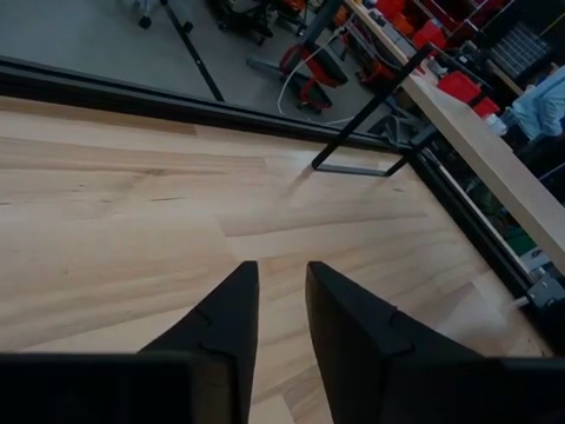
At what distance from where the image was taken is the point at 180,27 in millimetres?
2419

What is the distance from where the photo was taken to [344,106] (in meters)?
3.227

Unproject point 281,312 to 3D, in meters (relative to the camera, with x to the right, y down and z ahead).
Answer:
(-0.001, 0.078, 0.295)

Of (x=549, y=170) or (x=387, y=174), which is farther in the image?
(x=549, y=170)

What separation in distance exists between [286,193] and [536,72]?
406.1cm

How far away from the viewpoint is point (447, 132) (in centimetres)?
37.6

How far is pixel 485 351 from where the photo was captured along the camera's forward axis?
1.517ft

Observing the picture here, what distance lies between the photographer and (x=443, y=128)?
1.242 feet

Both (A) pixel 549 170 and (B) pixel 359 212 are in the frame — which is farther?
(A) pixel 549 170

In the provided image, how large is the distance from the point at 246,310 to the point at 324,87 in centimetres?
326.0

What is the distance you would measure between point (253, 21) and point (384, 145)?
2.745m

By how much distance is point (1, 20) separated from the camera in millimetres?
1455

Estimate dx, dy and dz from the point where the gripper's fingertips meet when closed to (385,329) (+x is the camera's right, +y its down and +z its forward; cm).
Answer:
(1.8, 0.0, -4.2)

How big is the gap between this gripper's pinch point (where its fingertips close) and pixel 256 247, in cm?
21.2

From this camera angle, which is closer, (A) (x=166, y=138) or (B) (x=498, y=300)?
(A) (x=166, y=138)

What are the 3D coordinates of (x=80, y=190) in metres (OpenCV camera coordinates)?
(-0.136, -0.015, 0.245)

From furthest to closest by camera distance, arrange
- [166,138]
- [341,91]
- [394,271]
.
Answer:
1. [341,91]
2. [394,271]
3. [166,138]

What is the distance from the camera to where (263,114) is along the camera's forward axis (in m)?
0.459

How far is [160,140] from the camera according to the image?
1.075 feet

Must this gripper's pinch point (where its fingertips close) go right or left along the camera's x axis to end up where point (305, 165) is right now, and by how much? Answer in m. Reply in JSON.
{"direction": "right", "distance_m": 0.026}

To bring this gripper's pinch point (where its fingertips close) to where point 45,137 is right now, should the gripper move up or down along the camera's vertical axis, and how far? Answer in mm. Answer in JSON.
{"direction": "up", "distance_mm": 73}

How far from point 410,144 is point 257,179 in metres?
0.429

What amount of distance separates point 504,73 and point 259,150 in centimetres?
395.2

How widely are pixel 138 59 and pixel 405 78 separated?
1.845 meters

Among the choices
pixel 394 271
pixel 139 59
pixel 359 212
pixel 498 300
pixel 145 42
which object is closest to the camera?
pixel 394 271

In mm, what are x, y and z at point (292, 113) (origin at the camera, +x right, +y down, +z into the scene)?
(62, -670, 2620)

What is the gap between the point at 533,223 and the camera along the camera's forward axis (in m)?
0.331
